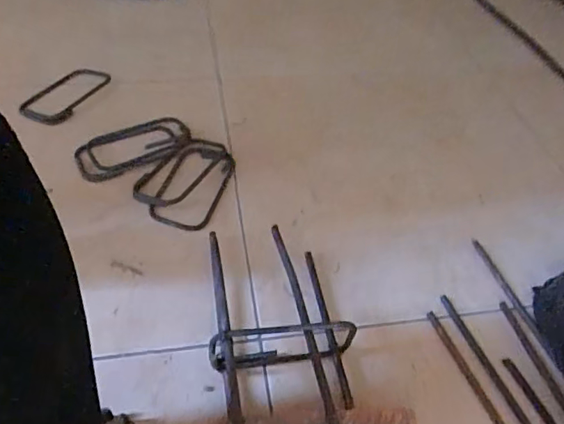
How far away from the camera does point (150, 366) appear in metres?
0.510

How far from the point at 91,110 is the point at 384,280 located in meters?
0.588

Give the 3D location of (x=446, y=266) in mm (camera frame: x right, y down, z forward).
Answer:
(207, 69, 625)

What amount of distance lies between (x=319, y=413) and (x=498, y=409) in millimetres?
203

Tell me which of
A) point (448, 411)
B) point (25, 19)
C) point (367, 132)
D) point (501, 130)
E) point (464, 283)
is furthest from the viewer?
point (25, 19)

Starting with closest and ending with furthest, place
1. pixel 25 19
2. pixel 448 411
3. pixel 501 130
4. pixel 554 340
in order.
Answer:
1. pixel 448 411
2. pixel 554 340
3. pixel 501 130
4. pixel 25 19

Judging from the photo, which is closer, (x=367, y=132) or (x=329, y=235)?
(x=329, y=235)

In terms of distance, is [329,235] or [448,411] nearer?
[448,411]

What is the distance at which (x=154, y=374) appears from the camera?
0.506 m

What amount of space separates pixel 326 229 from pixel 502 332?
239 mm

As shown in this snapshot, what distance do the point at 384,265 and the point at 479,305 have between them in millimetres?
119

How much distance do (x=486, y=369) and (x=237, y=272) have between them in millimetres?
297

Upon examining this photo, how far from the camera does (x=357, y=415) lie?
433mm

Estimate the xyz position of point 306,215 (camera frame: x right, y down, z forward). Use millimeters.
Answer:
(32, 4, 659)

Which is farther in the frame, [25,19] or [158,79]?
[25,19]

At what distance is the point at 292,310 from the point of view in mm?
565

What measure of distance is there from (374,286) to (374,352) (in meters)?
0.088

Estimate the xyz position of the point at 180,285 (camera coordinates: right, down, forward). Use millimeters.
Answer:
(-118, 85, 578)

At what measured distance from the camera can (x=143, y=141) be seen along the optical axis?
71.3 cm

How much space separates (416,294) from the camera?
1.960 ft

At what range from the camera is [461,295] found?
1.962 feet

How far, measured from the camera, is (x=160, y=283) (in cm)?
57.9

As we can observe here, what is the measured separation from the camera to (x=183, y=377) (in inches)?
19.90
